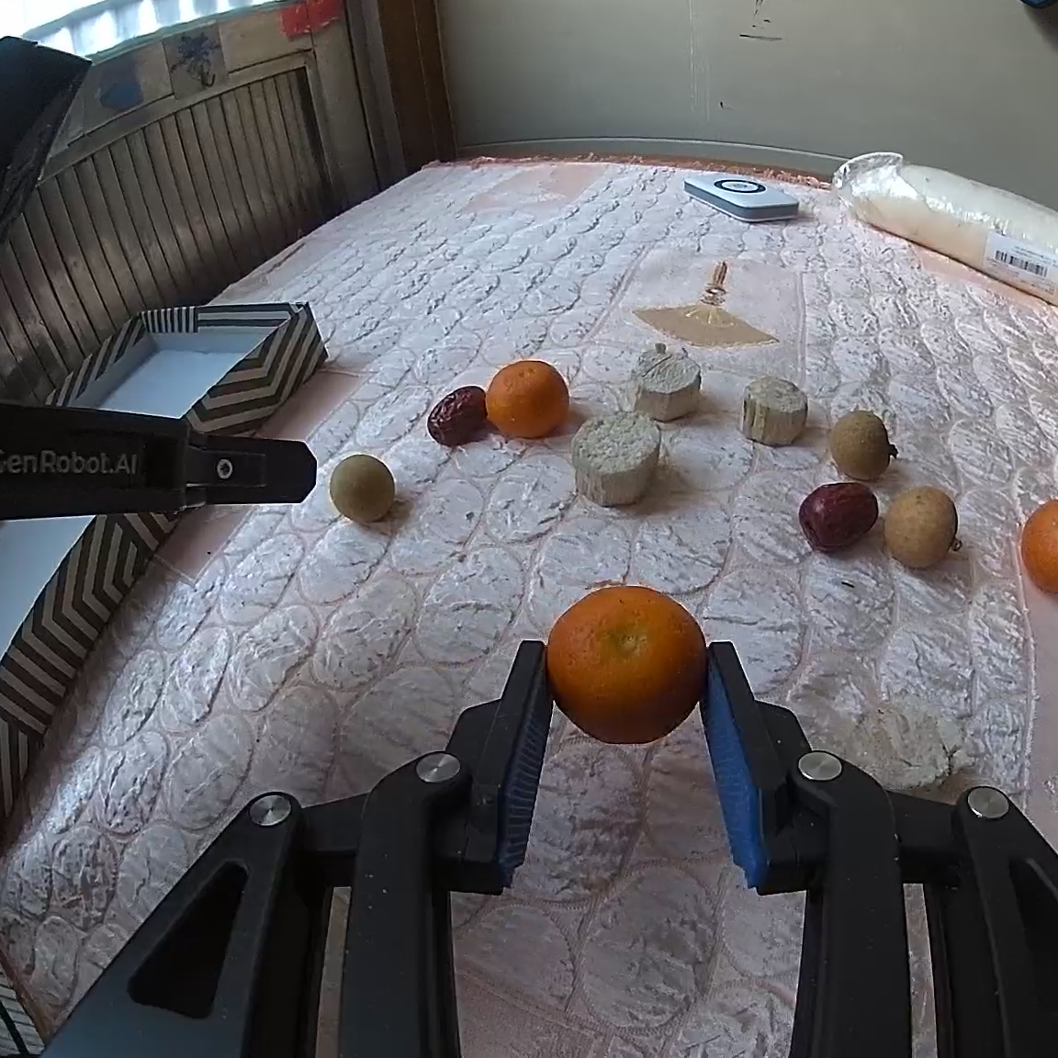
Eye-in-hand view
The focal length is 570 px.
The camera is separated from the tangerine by 10.4 centimeters.
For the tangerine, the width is 3.1 centimeters.
